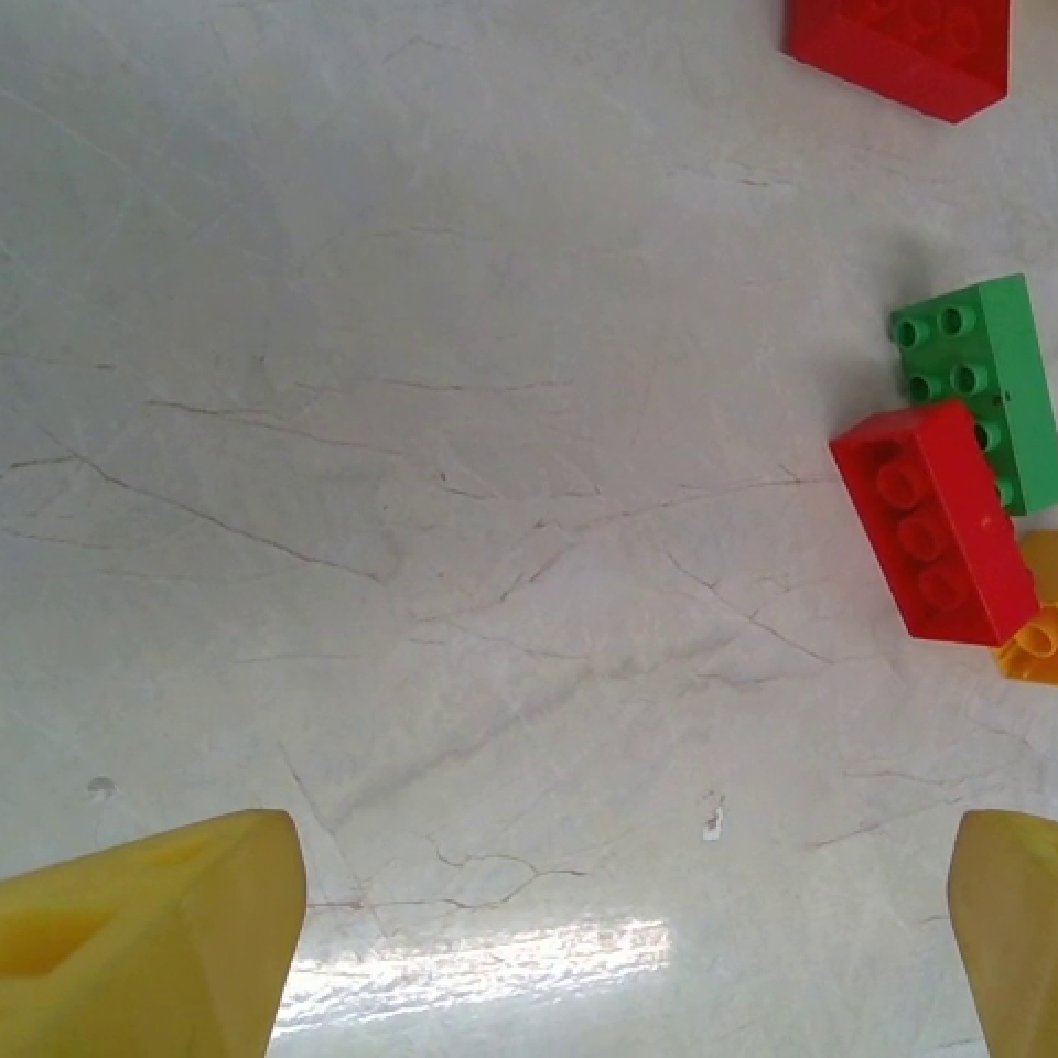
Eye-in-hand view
Hey, can you tell me if the red lego located at (920, 479) is narrower than 6 cm? (Y/N) Answer: Y
The camera is staying still. Which way should the green brick located at (968, 342) move so it's centred from side to side in the photo? Answer: left
Right or left? Which way must the red lego located at (920, 479) be moved for it to appear horizontally centred in the photo? Answer: left
